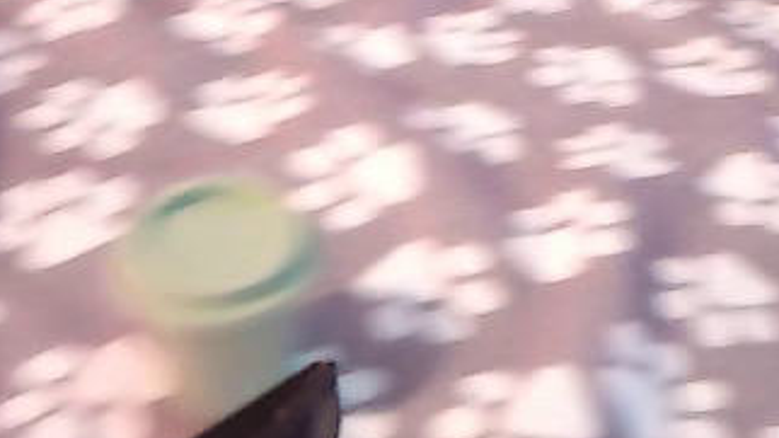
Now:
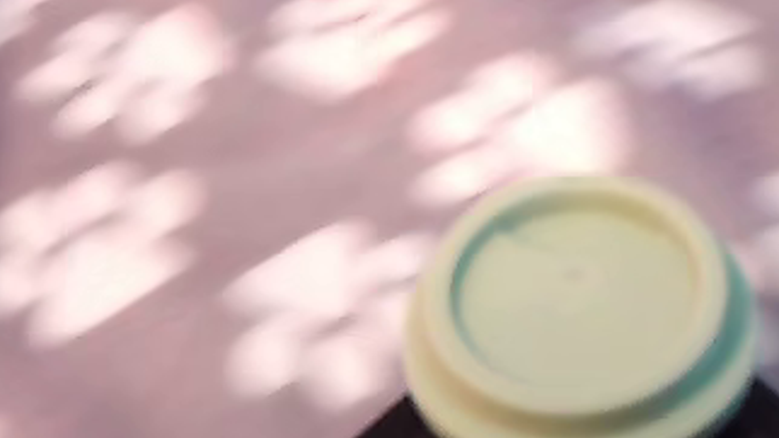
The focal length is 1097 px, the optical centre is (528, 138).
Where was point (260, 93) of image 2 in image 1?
[184, 136]
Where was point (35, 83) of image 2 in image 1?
[27, 118]
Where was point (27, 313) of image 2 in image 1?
[17, 251]
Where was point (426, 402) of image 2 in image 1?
moved
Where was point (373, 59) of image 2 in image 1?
[265, 121]
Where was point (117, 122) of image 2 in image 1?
[84, 146]
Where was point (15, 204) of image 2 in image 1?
[12, 189]
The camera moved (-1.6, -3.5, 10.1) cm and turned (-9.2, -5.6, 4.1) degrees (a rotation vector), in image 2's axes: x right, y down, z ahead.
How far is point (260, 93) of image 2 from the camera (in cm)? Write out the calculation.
Same point in image 1: (184, 136)
Lens distortion: small
Without the rotation = (184, 136) rotated by (9.2, 5.6, -4.1) degrees = (290, -19)
Shift in y = -19 - 93 = -112 px
Pixels from centre = -19 - 138 = -157 px
Depth = (focal length * move down - pixels from centre * move ahead) / shift = (1097 * (-3.5) - (-157) * 10.1) / (-112) = (-3839.5 - (-1585.7)) / (-112) = -2253.8 / (-112) = 20.1 cm
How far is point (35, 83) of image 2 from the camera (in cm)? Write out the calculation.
Same point in image 1: (27, 118)
Lens distortion: small
Without the rotation = (27, 118) rotated by (9.2, 5.6, -4.1) degrees = (140, -24)
Shift in y = -24 - 83 = -107 px
Pixels from centre = -24 - 138 = -162 px
Depth = (focal length * move down - pixels from centre * move ahead) / shift = (1097 * (-3.5) - (-162) * 10.1) / (-107) = (-3839.5 - (-1636.2)) / (-107) = -2203.3 / (-107) = 20.6 cm
